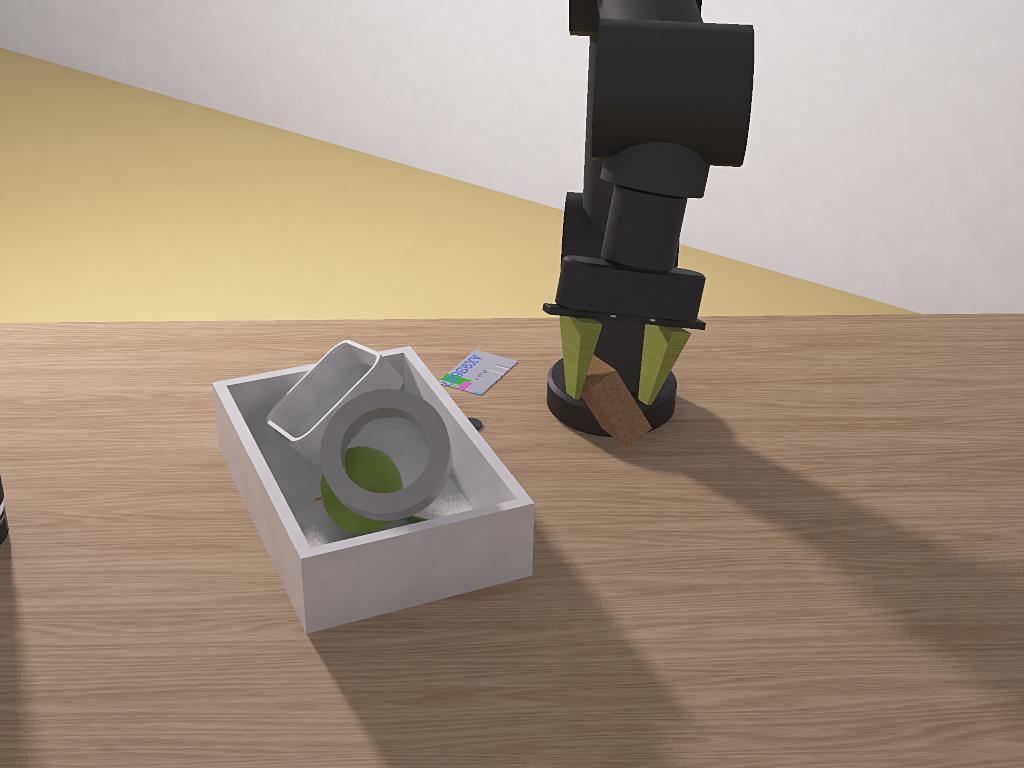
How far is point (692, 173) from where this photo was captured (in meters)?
0.984

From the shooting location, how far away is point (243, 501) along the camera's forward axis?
4.120 ft

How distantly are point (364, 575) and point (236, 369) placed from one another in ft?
1.489

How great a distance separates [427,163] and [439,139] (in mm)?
104

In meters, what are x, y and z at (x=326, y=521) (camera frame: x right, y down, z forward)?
(-0.167, 0.124, 1.226)

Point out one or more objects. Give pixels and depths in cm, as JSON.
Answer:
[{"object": "box", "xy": [613, 403], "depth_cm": 103.3}]

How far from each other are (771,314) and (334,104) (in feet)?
5.792

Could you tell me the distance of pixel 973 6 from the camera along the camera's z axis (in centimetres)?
315.7

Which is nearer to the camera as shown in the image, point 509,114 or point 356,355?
point 356,355

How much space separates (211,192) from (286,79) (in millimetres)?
625

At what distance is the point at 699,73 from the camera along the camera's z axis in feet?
3.118

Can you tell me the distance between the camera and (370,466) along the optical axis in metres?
1.174

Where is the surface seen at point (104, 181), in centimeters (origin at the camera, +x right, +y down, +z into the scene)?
(-127.1, -63.2, 424.5)

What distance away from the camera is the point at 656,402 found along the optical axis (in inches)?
53.61

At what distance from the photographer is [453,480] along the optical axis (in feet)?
4.212

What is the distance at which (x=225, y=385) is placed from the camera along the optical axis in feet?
4.238

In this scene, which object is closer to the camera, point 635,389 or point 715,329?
point 635,389

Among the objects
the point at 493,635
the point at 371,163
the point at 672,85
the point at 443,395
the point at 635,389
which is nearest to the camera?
the point at 672,85
